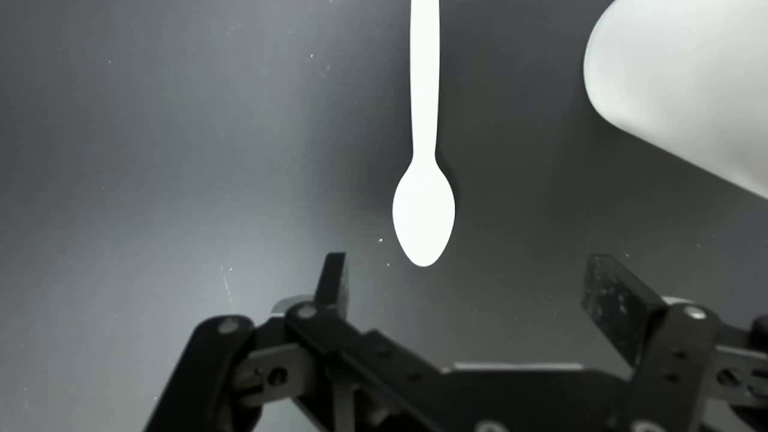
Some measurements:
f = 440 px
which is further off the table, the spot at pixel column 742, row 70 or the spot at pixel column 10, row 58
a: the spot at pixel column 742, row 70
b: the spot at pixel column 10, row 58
a
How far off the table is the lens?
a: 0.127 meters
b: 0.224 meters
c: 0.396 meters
b
